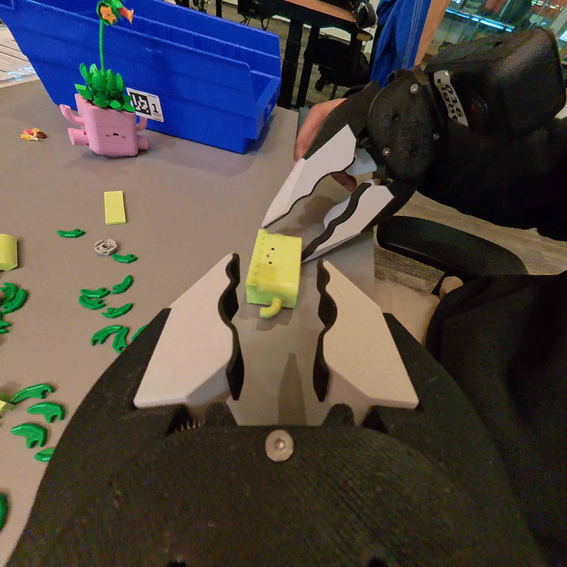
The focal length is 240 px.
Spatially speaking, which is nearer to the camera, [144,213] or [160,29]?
[144,213]

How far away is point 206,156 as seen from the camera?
1.067 ft

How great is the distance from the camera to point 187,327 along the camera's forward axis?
0.085 m

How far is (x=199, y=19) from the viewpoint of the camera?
0.379m

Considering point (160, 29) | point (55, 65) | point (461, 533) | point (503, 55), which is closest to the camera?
point (461, 533)

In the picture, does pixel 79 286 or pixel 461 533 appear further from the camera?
pixel 79 286

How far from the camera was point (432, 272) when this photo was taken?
1314 millimetres

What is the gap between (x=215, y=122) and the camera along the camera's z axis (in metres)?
0.312

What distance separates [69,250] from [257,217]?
0.172 m

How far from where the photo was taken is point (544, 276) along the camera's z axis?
0.226m

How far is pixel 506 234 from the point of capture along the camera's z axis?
165.3 centimetres

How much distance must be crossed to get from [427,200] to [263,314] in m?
2.053

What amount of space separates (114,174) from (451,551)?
35.6 cm

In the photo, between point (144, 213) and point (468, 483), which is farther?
point (144, 213)

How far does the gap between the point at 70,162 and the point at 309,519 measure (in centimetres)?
37.3

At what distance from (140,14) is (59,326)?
0.520m

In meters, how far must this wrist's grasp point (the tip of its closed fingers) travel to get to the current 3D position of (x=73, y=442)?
0.121

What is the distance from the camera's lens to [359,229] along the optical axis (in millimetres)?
219

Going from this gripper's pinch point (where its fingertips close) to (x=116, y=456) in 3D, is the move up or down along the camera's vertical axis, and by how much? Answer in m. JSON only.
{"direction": "down", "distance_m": 0.052}

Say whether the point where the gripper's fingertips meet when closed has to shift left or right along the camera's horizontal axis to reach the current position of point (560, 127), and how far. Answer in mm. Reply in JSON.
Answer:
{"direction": "right", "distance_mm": 264}

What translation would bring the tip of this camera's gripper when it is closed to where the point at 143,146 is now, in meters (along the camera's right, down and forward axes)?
(-0.174, -0.157, 0.144)

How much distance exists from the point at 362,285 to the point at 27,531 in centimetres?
23.8

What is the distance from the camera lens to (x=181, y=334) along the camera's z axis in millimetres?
82

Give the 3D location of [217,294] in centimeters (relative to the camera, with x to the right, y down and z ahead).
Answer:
(-2.8, 0.5, 10.0)

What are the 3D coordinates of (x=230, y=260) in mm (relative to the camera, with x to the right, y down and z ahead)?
(-27, -12, 123)

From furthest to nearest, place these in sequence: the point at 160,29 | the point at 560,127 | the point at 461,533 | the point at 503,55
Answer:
the point at 160,29 → the point at 560,127 → the point at 503,55 → the point at 461,533

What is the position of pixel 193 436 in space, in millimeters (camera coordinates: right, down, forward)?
(-19, 33, 51)
